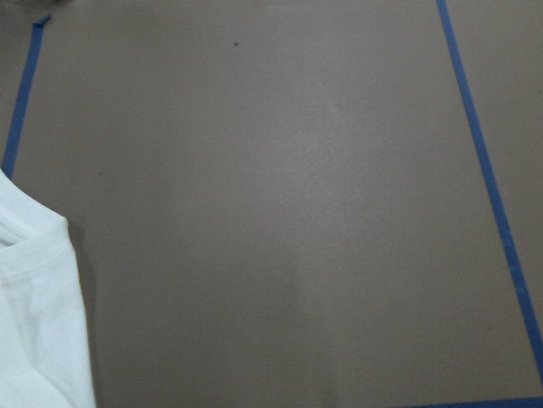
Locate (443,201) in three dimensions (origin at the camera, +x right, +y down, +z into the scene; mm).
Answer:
(140, -1, 323)

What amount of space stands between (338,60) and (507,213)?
0.660 ft

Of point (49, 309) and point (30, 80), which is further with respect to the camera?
point (30, 80)

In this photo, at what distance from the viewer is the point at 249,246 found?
0.978 feet

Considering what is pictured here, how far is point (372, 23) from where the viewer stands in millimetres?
395

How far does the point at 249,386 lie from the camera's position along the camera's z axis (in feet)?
0.860

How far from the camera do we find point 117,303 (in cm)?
27.8

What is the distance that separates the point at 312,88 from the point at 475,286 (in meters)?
0.214

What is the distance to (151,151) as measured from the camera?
326 mm

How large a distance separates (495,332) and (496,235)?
0.076m

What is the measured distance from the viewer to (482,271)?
0.302m

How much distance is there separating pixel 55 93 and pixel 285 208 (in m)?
0.226

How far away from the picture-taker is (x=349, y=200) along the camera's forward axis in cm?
31.8

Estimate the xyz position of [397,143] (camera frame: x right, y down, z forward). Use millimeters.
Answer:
(109, -52, 342)

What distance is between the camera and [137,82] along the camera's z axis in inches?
13.84

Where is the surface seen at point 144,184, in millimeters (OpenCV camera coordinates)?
(-102, -14, 314)

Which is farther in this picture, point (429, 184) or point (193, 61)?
point (193, 61)

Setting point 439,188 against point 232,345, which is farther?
point 439,188

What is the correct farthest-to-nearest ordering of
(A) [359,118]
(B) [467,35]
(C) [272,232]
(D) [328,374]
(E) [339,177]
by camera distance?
1. (B) [467,35]
2. (A) [359,118]
3. (E) [339,177]
4. (C) [272,232]
5. (D) [328,374]

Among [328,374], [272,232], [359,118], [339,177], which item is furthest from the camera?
[359,118]

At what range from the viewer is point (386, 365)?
0.893 ft

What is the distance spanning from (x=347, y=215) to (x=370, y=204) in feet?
0.072

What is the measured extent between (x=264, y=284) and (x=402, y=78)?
0.766 feet
